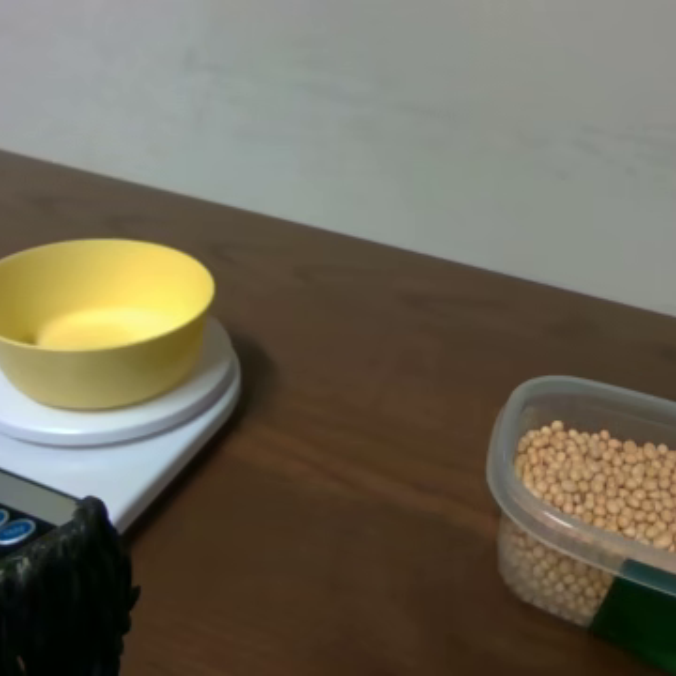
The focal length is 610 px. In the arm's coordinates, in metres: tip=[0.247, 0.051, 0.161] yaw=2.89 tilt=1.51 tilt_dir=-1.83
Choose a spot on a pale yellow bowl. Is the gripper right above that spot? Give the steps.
Pale yellow bowl: at (85, 308)
Spot straight below the gripper: below the picture
Offset right in the picture ≈ -0.180 m
Offset up in the picture ≈ 0.258 m
Picture right, in the arm's axes = (cos(yaw), sin(yaw)) = (cos(2.89), sin(2.89)) = (-0.969, 0.249)
Picture up, in the arm's axes = (-sin(yaw), cos(yaw)) = (-0.249, -0.969)
Move = offset right × picture right + offset up × picture up = -0.180 × (-0.969, 0.249) + 0.258 × (-0.249, -0.969) = (0.110, -0.295) m
New position = tip + move = (0.247, 0.051) + (0.110, -0.295) = (0.357, -0.244) m
Length of the move = √(0.110² + (-0.295)²) = 0.315 m
Lined up (within 0.02 m)? 0.315 ≥ 0.02, so no
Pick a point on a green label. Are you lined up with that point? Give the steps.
Green label: at (661, 613)
Spot straight below the gripper: below the picture
Offset right in the picture ≈ 0.118 m
Offset up in the picture ≈ 0.092 m
Picture right, in the arm's axes = (cos(yaw), sin(yaw)) = (cos(2.89), sin(2.89)) = (-0.969, 0.249)
Picture up, in the arm's axes = (-sin(yaw), cos(yaw)) = (-0.249, -0.969)
Move = offset right × picture right + offset up × picture up = 0.118 × (-0.969, 0.249) + 0.092 × (-0.249, -0.969) = (-0.137, -0.060) m
New position = tip + move = (0.247, 0.051) + (-0.137, -0.060) = (0.110, -0.009) m
Length of the move = √((-0.137)² + (-0.060)²) = 0.150 m
Lined up (within 0.02 m)? 0.150 ≥ 0.02, so no
